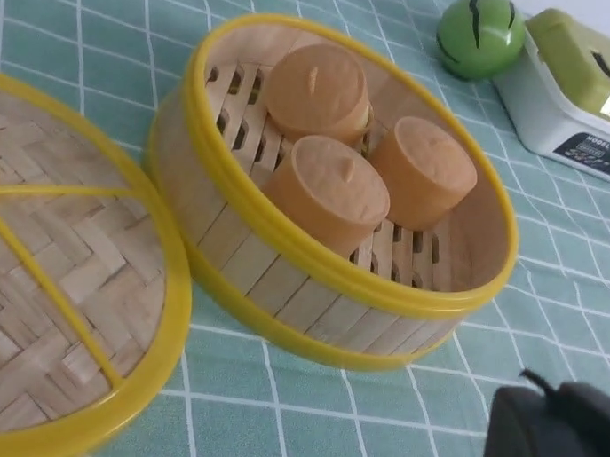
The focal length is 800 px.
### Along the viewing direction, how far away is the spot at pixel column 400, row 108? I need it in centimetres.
Approximately 53.8 cm.

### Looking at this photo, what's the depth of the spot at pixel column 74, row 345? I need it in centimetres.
Approximately 31.4 cm.

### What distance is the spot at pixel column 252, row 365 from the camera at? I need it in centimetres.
Approximately 39.1 cm.

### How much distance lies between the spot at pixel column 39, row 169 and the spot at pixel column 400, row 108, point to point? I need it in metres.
Approximately 0.264 m.

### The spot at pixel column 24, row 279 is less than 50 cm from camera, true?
Yes.

